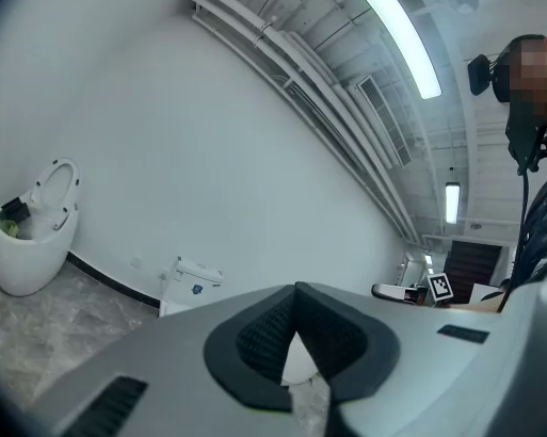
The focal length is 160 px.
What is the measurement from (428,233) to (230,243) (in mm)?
4743

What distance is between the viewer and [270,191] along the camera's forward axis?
182.1 cm

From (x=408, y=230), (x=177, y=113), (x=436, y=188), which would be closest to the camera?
(x=177, y=113)

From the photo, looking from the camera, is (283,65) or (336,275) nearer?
(283,65)

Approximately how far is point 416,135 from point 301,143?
1.614 m

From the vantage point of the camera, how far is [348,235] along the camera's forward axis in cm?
261.5

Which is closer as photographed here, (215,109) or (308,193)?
(215,109)

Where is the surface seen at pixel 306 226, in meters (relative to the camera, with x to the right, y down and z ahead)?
(0.444, 0.113, 2.142)

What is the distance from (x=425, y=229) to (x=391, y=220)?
1081mm

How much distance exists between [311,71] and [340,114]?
0.583 m

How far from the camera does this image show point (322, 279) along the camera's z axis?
95.25 inches

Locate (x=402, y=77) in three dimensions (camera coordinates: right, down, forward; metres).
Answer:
(1.127, -1.273, 0.837)

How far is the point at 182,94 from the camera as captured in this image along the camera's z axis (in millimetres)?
1222

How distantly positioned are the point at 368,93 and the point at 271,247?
6.742 feet

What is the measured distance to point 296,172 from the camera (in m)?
1.962

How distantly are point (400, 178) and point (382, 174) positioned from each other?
2.728 ft

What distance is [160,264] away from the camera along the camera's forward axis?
4.477 ft

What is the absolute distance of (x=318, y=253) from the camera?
230.7cm

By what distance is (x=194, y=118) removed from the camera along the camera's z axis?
1326 mm

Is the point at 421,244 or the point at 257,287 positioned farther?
the point at 421,244

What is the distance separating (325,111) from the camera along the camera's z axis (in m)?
1.593

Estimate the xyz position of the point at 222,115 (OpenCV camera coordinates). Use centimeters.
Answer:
(-55.3, -103.4, 144.2)

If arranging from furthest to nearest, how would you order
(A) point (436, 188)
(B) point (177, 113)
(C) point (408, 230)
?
(C) point (408, 230) > (A) point (436, 188) > (B) point (177, 113)
